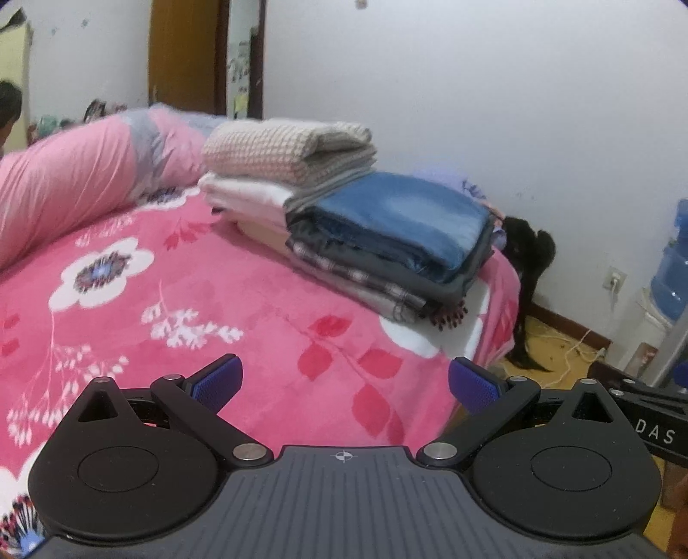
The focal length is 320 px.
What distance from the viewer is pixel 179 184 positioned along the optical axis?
0.873m

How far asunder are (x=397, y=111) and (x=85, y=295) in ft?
4.383

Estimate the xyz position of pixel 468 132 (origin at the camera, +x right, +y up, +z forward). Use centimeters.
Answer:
(48.5, 59.5, 110.4)

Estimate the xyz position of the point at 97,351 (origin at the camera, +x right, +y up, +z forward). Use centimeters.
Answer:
(-31.5, -8.7, 31.5)

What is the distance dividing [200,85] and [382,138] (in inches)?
67.79

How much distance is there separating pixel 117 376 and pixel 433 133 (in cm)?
132.8

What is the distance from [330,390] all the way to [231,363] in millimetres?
195

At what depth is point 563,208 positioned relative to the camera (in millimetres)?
965

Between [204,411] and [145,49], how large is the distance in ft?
9.301

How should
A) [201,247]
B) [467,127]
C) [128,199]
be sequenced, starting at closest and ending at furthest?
[201,247]
[128,199]
[467,127]

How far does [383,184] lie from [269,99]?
168.0cm

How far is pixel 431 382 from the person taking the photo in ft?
1.184

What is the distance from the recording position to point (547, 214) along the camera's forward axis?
3.337ft

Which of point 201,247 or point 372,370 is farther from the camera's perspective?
point 201,247

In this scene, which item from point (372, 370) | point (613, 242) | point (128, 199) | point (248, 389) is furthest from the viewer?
point (613, 242)

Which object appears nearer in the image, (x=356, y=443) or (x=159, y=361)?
(x=356, y=443)

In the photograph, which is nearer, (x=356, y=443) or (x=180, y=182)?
(x=356, y=443)

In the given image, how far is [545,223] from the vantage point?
1.037 metres

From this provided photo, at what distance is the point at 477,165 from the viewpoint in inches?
44.69

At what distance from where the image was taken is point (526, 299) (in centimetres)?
96.1

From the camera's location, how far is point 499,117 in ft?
3.262

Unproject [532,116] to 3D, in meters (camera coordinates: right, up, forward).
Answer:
(0.680, 0.604, 0.907)

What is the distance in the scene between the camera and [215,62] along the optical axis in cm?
204.1
